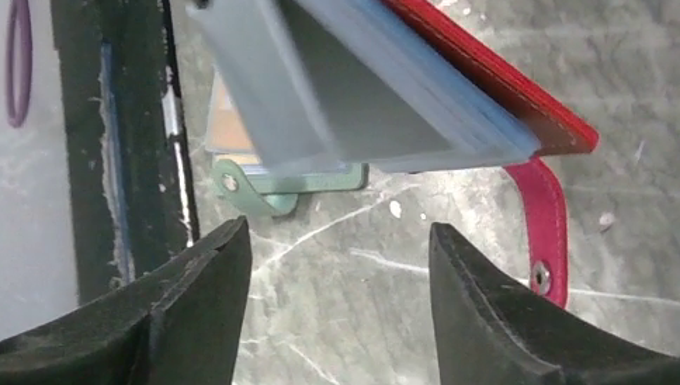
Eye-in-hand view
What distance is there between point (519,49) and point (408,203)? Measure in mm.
85 mm
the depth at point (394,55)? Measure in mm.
119 mm
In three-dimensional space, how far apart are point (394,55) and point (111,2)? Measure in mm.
384 mm
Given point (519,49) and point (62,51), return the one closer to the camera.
point (519,49)
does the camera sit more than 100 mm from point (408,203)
yes
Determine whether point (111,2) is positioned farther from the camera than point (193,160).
yes
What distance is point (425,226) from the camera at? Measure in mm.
279 mm
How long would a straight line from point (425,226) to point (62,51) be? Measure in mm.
344 mm
